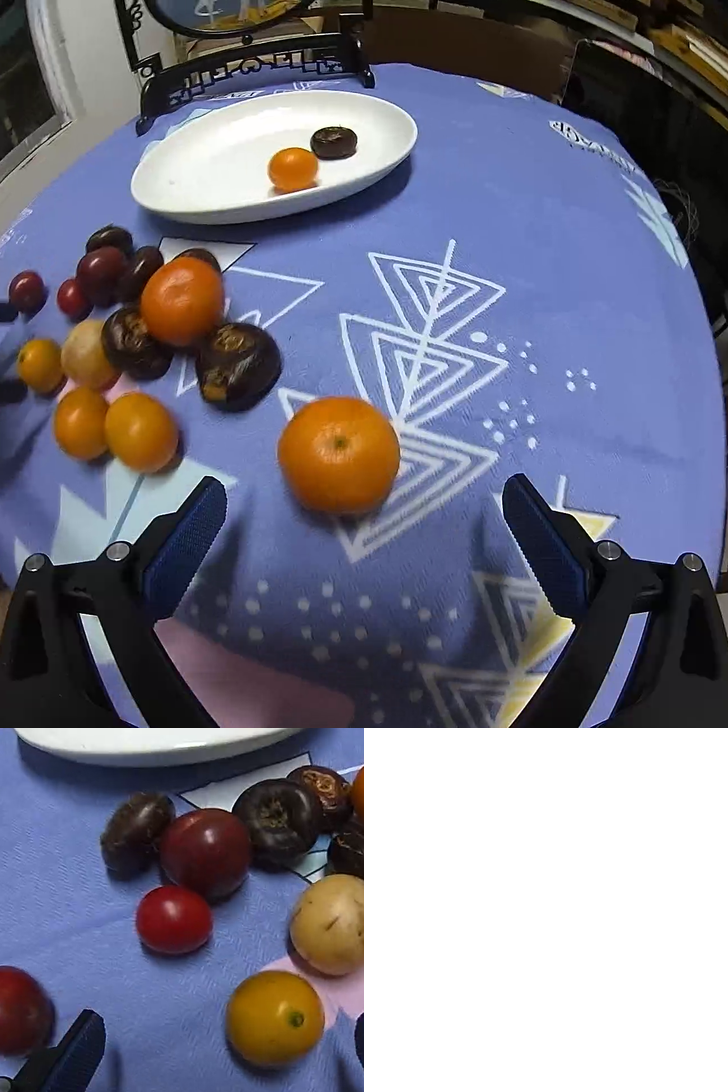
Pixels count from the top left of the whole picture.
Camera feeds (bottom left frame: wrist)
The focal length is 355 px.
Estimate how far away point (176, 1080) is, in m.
0.131
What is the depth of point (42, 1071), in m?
0.075
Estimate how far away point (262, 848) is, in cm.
16.0
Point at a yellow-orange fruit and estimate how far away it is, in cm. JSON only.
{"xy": [274, 1017], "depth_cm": 10.9}
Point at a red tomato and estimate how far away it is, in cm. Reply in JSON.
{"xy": [6, 1010], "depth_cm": 11.1}
